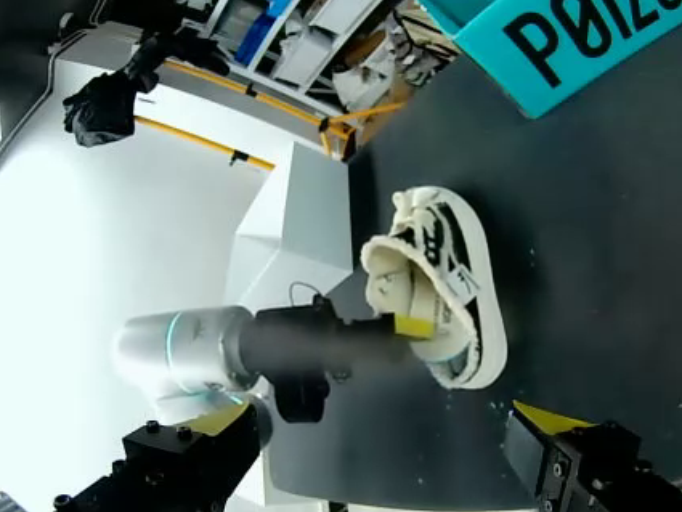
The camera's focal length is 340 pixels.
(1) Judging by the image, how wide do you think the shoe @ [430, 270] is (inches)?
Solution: Approximately 5 inches.
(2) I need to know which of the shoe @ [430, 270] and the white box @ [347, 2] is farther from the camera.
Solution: The white box is the more distant one.
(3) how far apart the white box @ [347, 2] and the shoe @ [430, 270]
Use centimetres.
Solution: That's roughly 210 centimetres.
